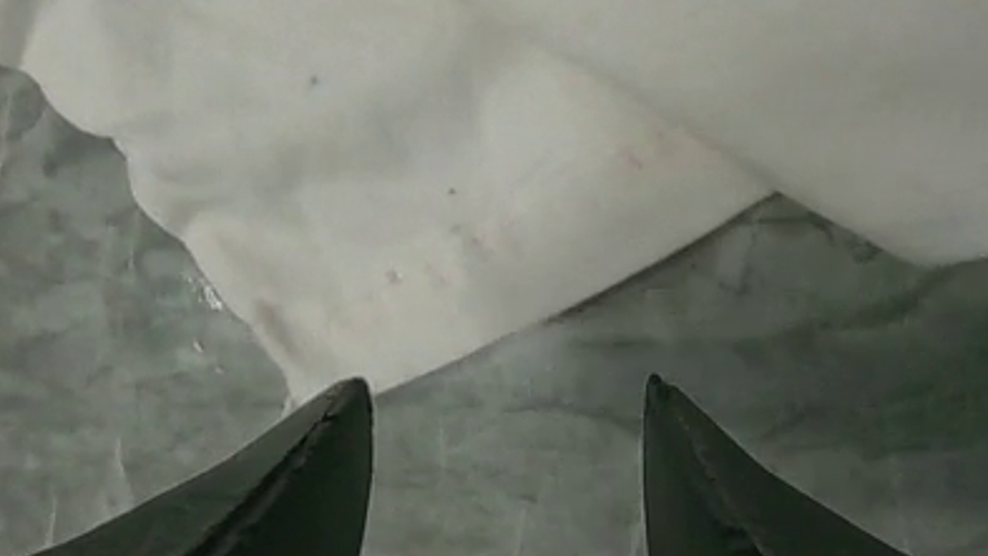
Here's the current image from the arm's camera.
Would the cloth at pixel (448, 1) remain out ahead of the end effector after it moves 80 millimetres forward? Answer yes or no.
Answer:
no
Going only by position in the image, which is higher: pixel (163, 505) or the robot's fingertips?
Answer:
the robot's fingertips
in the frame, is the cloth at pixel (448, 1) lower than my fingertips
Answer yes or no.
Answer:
no
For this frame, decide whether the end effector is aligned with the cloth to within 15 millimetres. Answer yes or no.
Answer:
no
